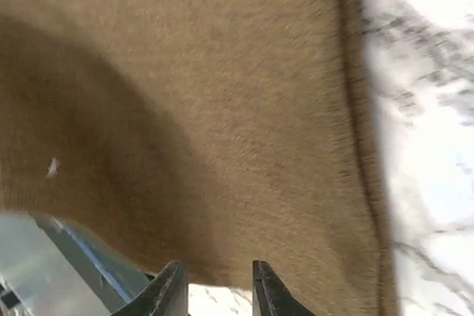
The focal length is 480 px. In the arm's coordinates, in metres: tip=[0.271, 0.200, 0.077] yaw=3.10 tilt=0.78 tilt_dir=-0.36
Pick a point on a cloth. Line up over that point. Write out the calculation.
Cloth: pixel (163, 90)
Spot straight below the gripper: (326, 191)
Gap right in the picture ~ -0.094 m
Gap up in the picture ~ 0.014 m
Picture right, in the arm's axes = (cos(yaw), sin(yaw)) = (cos(3.10), sin(3.10)) = (-0.999, 0.042)
Picture up, in the arm's axes = (-sin(yaw), cos(yaw)) = (-0.042, -0.999)
Move = gap right * picture right + gap up * picture up = -0.094 * (-0.999, 0.042) + 0.014 * (-0.042, -0.999) = (0.093, -0.018) m
Goal = tip + move = (0.271, 0.200) + (0.093, -0.018) = (0.364, 0.182) m
Distance to move = sqrt(0.093**2 + (-0.018)**2) = 0.095 m
Lined up before moving (within 0.02 m)? 0.095 >= 0.02, so no
